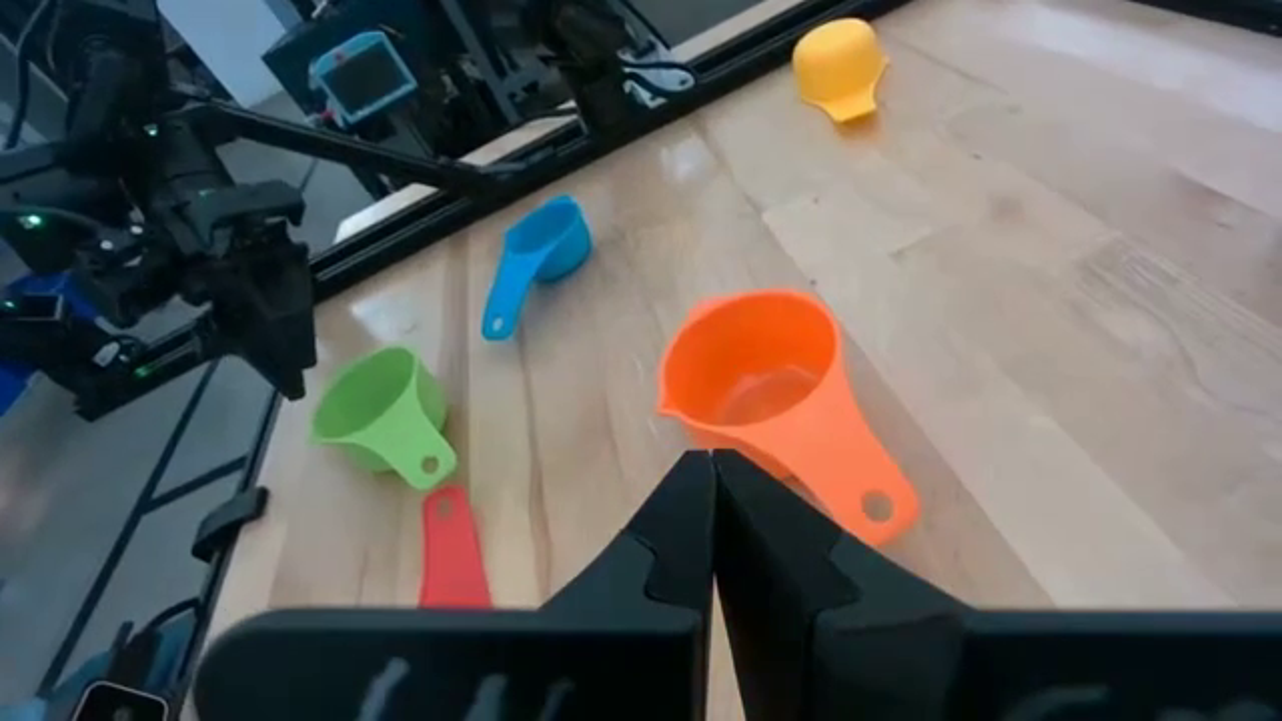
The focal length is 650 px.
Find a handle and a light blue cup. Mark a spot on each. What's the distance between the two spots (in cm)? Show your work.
Handle: at (517, 267), depth ≈ 46.7 cm
Light blue cup: at (549, 239), depth ≈ 50.0 cm
Gap in the image plane ≈ 3.2 cm
Depth gap = 50.0 - 46.7 = 3.3 cm
Total distance = √(gap in the image plane² + depth gap²) = √(3.2² + 3.3²) = 4.6 cm
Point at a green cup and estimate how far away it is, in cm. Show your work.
Location: (403, 409)
Edges: (368, 470), (424, 368)
Apparent size = √((424 - 368)² + (470 - 368)²) = 116 px
Physical size ≈ 7.2 cm
Distance from the camera = focal length × physical size / apparent size = 650 × 7.2 / 116 = 40.3 cm
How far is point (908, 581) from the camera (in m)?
0.063
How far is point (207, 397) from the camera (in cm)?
260.2
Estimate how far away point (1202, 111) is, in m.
0.354
